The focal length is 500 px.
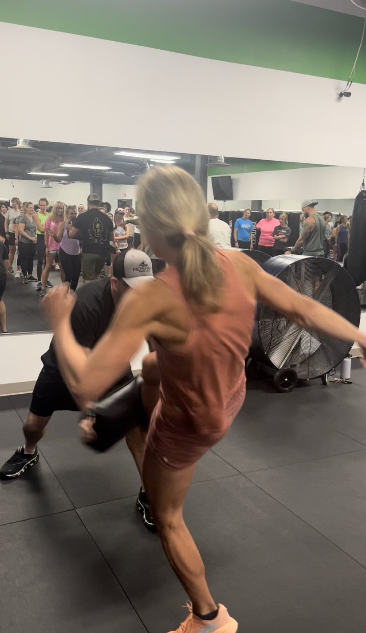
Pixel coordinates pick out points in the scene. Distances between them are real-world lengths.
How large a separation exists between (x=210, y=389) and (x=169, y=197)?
20.3 inches

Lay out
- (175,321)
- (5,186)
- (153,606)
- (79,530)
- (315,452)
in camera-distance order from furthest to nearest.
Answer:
(5,186) → (315,452) → (79,530) → (153,606) → (175,321)

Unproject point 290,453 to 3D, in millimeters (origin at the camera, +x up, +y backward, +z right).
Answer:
(-841, -3092, 660)

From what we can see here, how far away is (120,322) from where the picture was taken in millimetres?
1191

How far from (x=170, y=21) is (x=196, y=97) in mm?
608

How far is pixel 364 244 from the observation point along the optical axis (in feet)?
16.9

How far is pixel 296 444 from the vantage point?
3232 millimetres

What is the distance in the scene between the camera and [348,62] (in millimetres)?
4945

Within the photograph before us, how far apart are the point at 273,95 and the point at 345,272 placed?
70.0 inches

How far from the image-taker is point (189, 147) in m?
4.23

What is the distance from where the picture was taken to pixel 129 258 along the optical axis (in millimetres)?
2086

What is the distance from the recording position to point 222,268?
1301mm

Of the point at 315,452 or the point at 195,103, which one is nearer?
the point at 315,452

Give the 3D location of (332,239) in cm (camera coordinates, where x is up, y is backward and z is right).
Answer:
(79, -519, 154)

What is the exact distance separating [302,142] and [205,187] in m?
1.14

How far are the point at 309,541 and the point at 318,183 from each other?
3591 millimetres

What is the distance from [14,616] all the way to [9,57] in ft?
11.2

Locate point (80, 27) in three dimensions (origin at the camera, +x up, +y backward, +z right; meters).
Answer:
(2.12, -3.71, -0.75)

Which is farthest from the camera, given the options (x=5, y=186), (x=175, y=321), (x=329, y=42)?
(x=329, y=42)

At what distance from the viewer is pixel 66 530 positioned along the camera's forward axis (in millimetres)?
2270

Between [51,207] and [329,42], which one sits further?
[329,42]

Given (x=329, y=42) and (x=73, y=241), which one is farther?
(x=329, y=42)

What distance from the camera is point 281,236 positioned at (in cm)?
498
